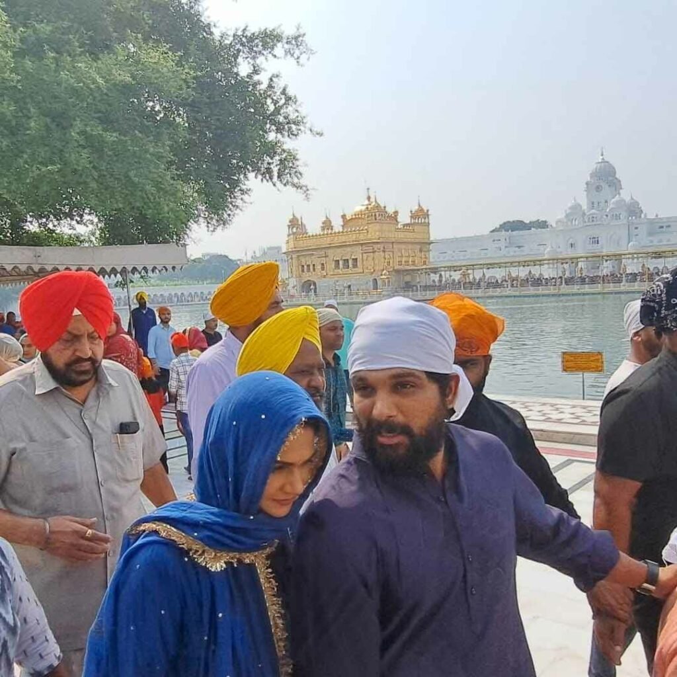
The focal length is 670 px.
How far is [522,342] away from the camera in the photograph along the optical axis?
67.6ft

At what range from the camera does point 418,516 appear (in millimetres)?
1197

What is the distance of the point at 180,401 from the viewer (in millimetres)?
5898

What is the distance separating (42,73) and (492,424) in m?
10.5

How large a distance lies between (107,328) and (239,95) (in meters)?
13.6

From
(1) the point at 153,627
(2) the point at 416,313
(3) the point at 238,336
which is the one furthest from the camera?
(3) the point at 238,336

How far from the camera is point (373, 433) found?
4.16ft

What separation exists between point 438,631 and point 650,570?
25.0 inches

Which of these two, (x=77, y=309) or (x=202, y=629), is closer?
(x=202, y=629)

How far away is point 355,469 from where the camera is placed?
124 cm

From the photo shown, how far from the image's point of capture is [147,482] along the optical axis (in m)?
2.29

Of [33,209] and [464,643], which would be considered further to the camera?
[33,209]

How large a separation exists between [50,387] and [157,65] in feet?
35.6

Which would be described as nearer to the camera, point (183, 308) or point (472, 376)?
point (472, 376)

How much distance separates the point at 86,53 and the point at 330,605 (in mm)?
12927

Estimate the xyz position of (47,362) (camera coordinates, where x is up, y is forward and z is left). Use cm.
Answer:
(-7, 193, 84)

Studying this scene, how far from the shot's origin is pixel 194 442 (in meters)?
2.37

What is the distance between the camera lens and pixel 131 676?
1.04 metres

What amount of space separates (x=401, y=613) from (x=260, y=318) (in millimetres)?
1719

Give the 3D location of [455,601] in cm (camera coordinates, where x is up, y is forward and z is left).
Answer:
(-47, 119, -21)

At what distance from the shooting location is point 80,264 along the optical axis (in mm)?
9391

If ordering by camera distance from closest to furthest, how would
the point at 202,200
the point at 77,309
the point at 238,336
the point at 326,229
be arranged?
the point at 77,309 < the point at 238,336 < the point at 202,200 < the point at 326,229

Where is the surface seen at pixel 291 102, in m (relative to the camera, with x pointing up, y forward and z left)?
(5.42, 15.31, 1.08)
